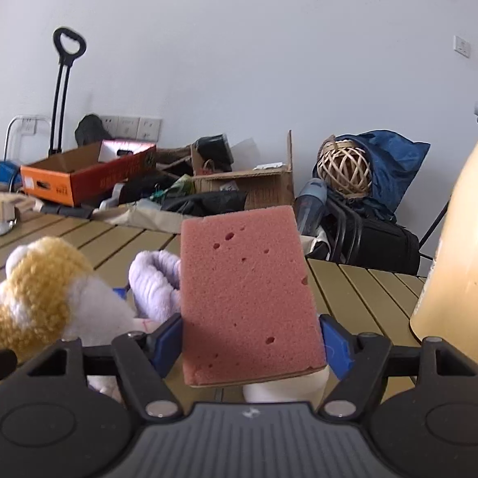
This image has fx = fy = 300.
Quick check: width of the pink sponge at (248,306)? I need it in inches. Number only.
=> 2.4
